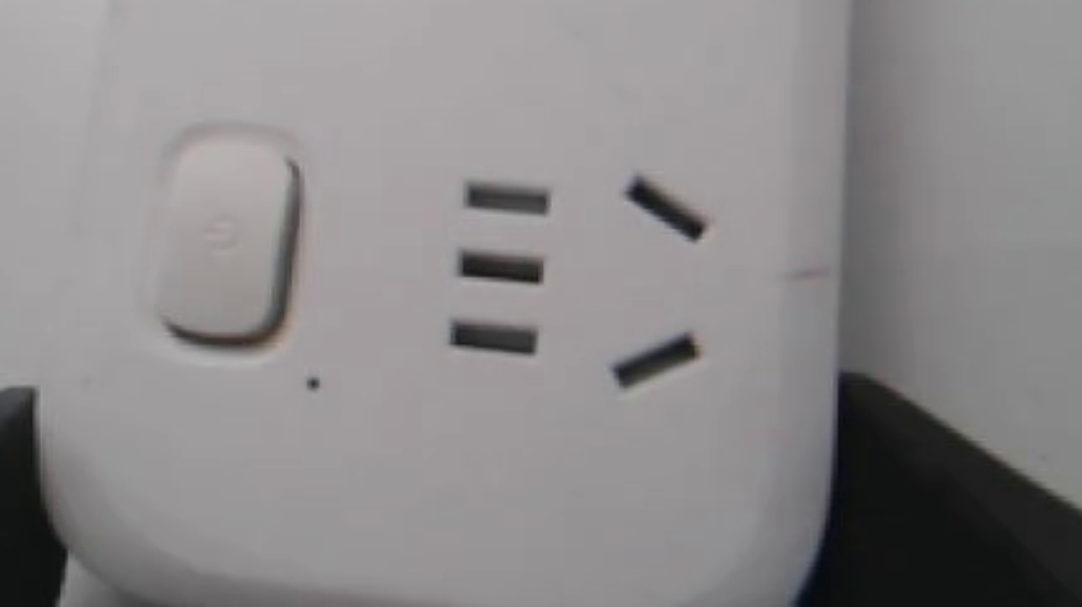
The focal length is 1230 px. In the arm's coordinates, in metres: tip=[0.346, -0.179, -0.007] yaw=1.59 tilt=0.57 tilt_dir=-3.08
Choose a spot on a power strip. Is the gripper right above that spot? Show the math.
Power strip: pixel (449, 346)
Spot straight below the gripper: (435, 521)
Offset right in the picture: about 0.001 m
Offset up in the picture: about 0.015 m
Picture right, in the arm's axes = (cos(yaw), sin(yaw)) = (cos(1.59), sin(1.59)) = (-0.019, 1.000)
Picture up, in the arm's axes = (-sin(yaw), cos(yaw)) = (-1.000, -0.019)
Move = offset right * picture right + offset up * picture up = 0.001 * (-0.019, 1.000) + 0.015 * (-1.000, -0.019) = (-0.015, 0.001) m
Target = tip + move = (0.346, -0.179) + (-0.015, 0.001) = (0.331, -0.178) m
Length of the move = sqrt((-0.015)^2 + 0.001^2) = 0.015 m
Lined up (within 0.02 m)? 0.015 < 0.02, so yes
